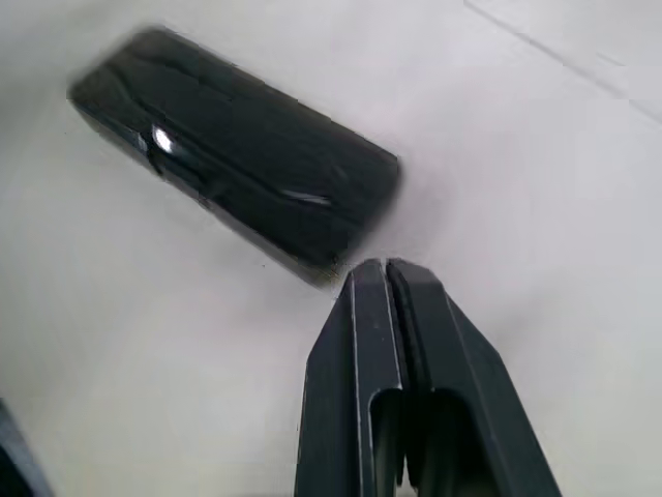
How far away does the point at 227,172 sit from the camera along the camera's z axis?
20.0 cm

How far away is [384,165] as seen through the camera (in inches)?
8.11

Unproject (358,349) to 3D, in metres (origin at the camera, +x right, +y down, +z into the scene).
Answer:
(0.004, 0.016, 0.062)

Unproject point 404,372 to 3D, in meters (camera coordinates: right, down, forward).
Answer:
(0.011, 0.019, 0.062)

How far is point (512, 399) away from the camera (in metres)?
0.060

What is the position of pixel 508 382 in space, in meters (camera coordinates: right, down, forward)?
(0.027, 0.021, 0.062)

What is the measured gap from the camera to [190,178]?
201 millimetres

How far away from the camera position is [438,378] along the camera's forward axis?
58 mm

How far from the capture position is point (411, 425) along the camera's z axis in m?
0.061

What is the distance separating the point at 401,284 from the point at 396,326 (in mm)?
11

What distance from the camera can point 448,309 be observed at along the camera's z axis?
71 mm

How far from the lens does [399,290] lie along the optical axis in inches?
2.98

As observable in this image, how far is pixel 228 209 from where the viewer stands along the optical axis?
0.633 feet
